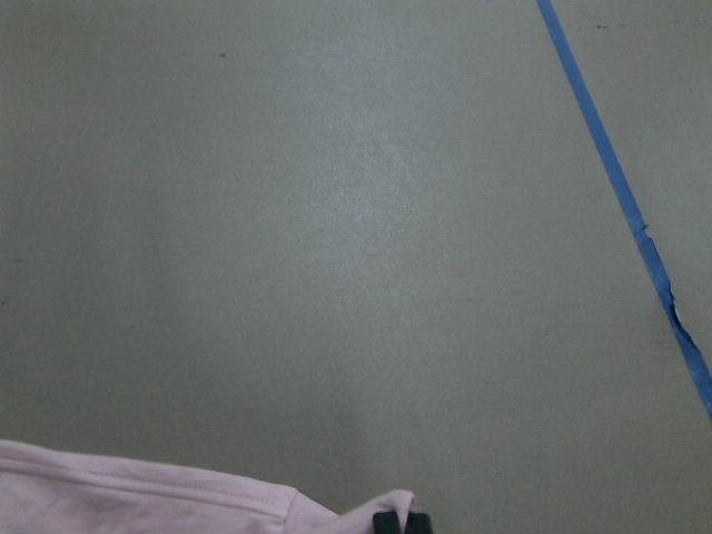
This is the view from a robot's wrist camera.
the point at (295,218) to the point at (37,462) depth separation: 5 centimeters.
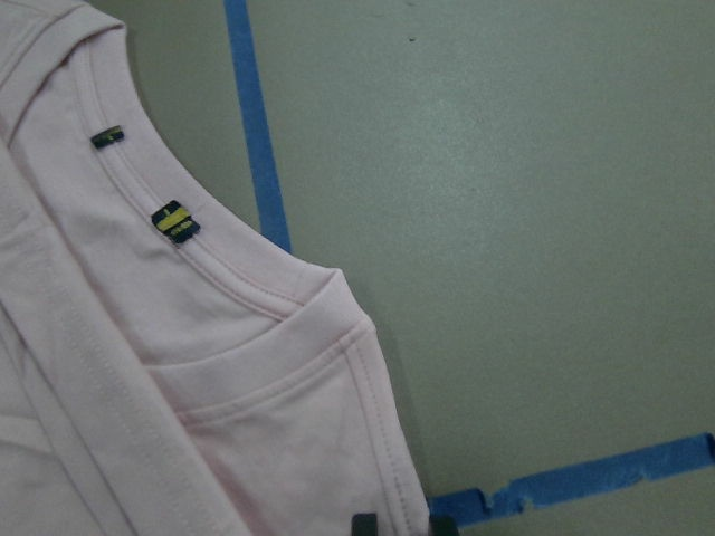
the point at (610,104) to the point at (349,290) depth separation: 3 centimeters.
